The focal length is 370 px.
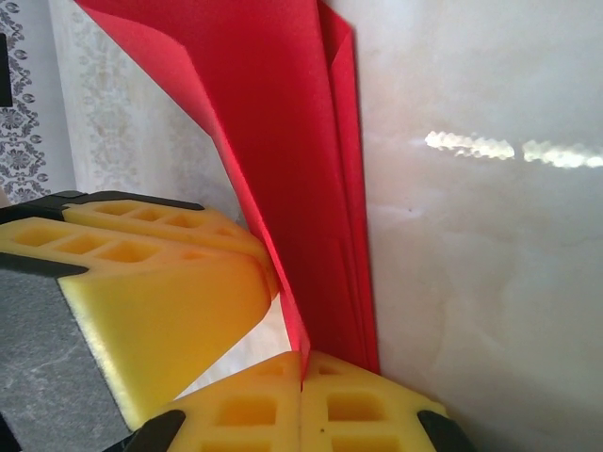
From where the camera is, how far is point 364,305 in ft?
0.24

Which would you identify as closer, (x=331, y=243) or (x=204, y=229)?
(x=331, y=243)

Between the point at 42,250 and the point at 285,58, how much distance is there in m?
0.06

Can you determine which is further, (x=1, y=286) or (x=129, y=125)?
(x=129, y=125)

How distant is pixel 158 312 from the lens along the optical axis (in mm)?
68

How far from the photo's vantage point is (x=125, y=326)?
6.4cm

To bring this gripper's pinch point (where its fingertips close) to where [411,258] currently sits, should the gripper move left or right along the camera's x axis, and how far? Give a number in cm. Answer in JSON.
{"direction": "right", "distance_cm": 1.9}

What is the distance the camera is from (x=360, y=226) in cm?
7.1

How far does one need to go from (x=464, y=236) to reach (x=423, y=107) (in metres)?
0.02

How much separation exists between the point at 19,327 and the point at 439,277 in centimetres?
7.2

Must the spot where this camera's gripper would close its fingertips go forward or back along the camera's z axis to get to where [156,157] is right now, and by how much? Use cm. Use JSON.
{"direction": "forward", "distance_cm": 9.3}

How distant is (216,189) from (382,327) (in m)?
0.08

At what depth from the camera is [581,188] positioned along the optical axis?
45mm

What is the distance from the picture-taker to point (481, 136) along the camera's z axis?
0.176 ft

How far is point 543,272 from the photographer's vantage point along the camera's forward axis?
0.163 ft

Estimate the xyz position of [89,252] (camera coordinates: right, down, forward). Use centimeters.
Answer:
(-4.2, 0.5, 7.4)

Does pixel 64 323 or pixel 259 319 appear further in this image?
pixel 259 319

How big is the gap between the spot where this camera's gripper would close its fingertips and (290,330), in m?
0.01

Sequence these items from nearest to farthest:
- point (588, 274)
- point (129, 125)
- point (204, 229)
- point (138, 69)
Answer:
1. point (588, 274)
2. point (204, 229)
3. point (138, 69)
4. point (129, 125)

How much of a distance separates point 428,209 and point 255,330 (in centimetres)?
7.9

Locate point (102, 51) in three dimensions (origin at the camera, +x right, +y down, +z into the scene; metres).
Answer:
(-0.139, -0.125, 0.255)

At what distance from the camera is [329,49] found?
0.222 ft

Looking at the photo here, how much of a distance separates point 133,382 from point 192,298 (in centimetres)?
1.8

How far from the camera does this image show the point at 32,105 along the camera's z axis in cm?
52.2

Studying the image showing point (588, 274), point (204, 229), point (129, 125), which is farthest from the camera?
point (129, 125)

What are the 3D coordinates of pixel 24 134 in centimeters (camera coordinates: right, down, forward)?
(-40.1, -13.8, 52.8)

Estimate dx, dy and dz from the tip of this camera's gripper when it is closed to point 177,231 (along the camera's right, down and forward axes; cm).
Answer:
(-3.3, -3.5, 0.2)
